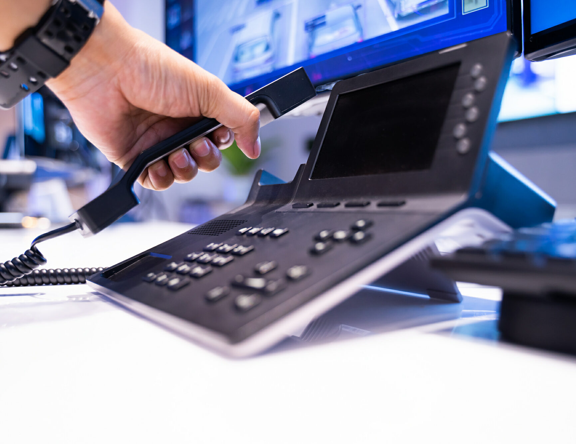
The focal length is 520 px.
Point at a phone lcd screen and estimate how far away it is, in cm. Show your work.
Position in the image: (386, 127)
Opposite edges: (310, 177), (459, 68)
Size in pixels = √((459 − 310)² + (177 − 68)²) = 185 px
Actual size ≈ 13.0 cm
Depth = focal length × actual size / size in pixels = 520 × 13.0 / 185 = 36.5 cm
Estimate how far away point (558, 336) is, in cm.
26.1
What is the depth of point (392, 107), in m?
0.370
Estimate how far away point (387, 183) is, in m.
0.342
